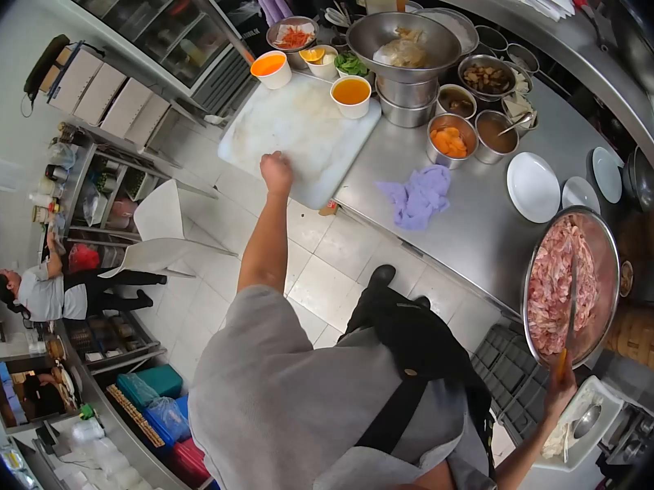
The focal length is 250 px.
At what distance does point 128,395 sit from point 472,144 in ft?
7.322

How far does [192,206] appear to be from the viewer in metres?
1.655

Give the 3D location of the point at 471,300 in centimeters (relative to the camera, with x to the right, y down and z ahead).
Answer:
(79.1, 31.0, 120.6)

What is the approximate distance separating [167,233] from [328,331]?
1.049 meters

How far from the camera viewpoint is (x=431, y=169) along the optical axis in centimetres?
54.4

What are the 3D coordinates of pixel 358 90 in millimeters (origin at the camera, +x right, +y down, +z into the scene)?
(76, -360, 509)

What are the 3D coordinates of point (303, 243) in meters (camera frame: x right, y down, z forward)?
(-0.140, -0.012, 1.509)

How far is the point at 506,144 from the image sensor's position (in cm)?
45.7

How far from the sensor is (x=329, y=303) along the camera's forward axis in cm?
142.4

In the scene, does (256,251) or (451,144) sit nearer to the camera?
(256,251)

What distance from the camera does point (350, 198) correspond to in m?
0.617

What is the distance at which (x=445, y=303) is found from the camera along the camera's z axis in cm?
129.3

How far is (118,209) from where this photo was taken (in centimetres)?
146.4

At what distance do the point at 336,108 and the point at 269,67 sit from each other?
0.921 ft

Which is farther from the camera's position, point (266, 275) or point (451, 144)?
point (451, 144)

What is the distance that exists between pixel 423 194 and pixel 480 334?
115.9cm

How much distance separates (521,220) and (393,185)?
1.166 ft

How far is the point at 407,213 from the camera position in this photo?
55.1 cm

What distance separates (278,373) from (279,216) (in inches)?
13.93

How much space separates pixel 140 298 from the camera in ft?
5.564
